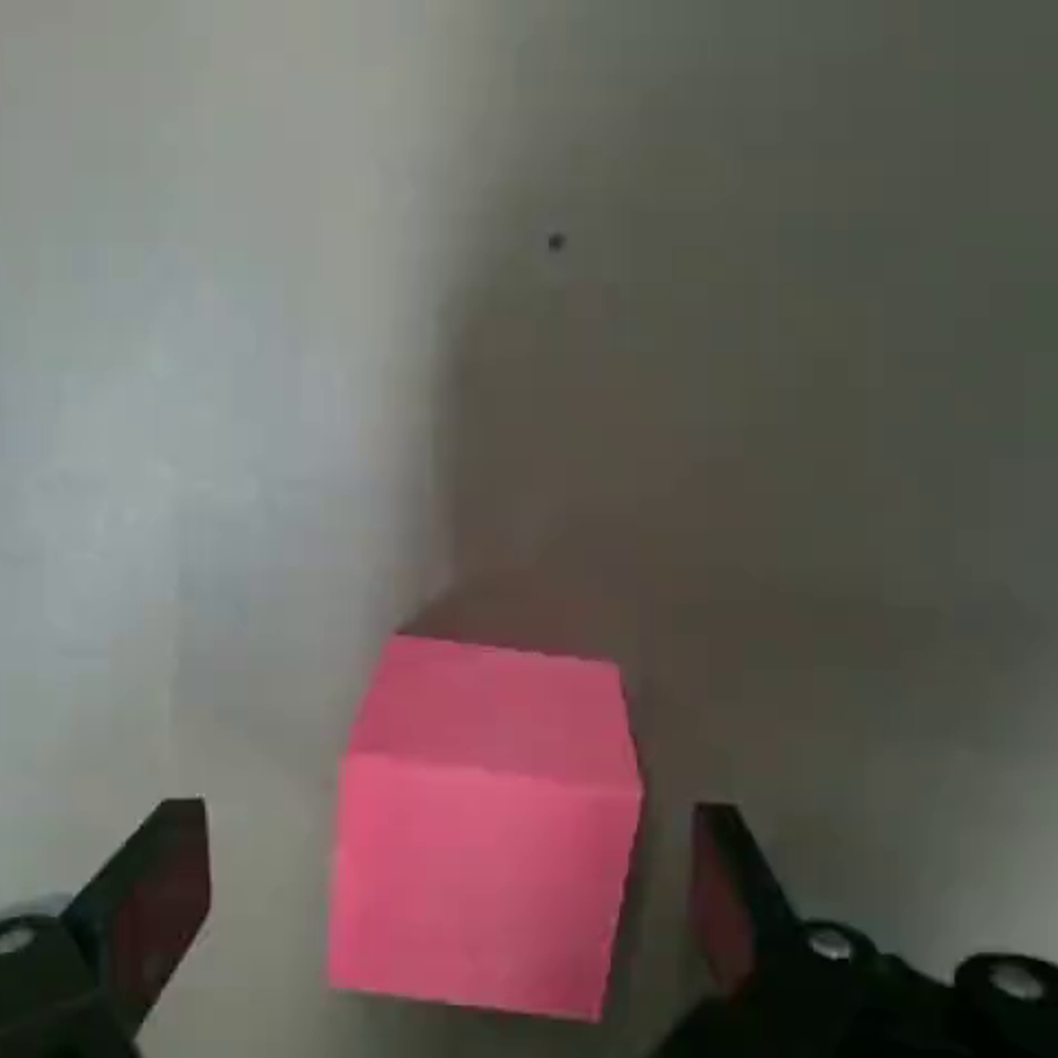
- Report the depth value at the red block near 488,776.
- From the lens, the red block near 488,776 is about 6.5 inches away.
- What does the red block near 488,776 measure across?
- The span of the red block near 488,776 from edge to edge is 2.3 inches.
